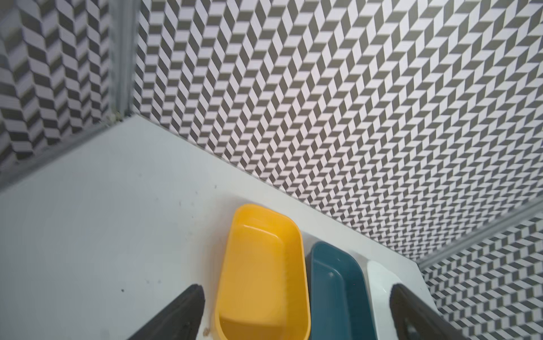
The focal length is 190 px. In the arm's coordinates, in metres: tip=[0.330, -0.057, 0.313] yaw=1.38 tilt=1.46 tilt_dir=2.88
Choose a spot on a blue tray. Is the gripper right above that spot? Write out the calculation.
Blue tray: at (342, 320)
Going straight down, the gripper lands: below the picture
Offset right in the picture ≈ 0.302 m
Offset up in the picture ≈ 0.148 m
Picture right, in the arm's axes = (cos(yaw), sin(yaw)) = (cos(1.38), sin(1.38)) = (0.190, 0.982)
Picture up, in the arm's axes = (-sin(yaw), cos(yaw)) = (-0.982, 0.190)
Move = offset right · picture right + offset up · picture up = 0.302 · (0.190, 0.982) + 0.148 · (-0.982, 0.190) = (-0.088, 0.325) m
Target = tip + move = (0.330, -0.057) + (-0.088, 0.325) = (0.242, 0.268) m
Distance to move = √((-0.088)² + 0.325²) = 0.337 m
Lined up (within 0.02 m)? 0.337 ≥ 0.02, so no
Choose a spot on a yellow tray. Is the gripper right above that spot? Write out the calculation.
Yellow tray: at (263, 298)
Going straight down, the gripper lands: below the picture
Offset right in the picture ≈ 0.107 m
Offset up in the picture ≈ 0.147 m
Picture right, in the arm's axes = (cos(yaw), sin(yaw)) = (cos(1.38), sin(1.38)) = (0.190, 0.982)
Picture up, in the arm's axes = (-sin(yaw), cos(yaw)) = (-0.982, 0.190)
Move = offset right · picture right + offset up · picture up = 0.107 · (0.190, 0.982) + 0.147 · (-0.982, 0.190) = (-0.124, 0.133) m
Target = tip + move = (0.330, -0.057) + (-0.124, 0.133) = (0.206, 0.076) m
Distance to move = √((-0.124)² + 0.133²) = 0.182 m
Lined up (within 0.02 m)? 0.182 ≥ 0.02, so no
